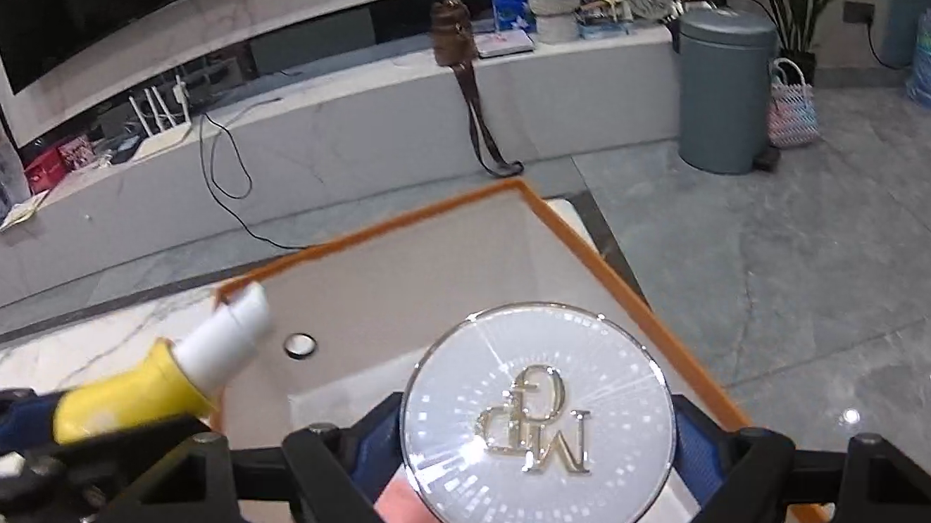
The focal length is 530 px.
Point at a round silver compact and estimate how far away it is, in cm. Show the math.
Pixel: (538, 426)
Edge pixels: (401, 420), (674, 420)
Size in the image = 674 - 401 = 273 px
Actual size: about 6.3 cm
Distance = focal length * actual size / size in the image = 530 * 6.3 / 273 = 12.2 cm
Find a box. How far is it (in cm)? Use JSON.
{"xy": [381, 292], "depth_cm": 34.0}
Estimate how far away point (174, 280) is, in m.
1.219
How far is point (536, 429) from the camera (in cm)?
11.5
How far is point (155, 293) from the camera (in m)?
1.185
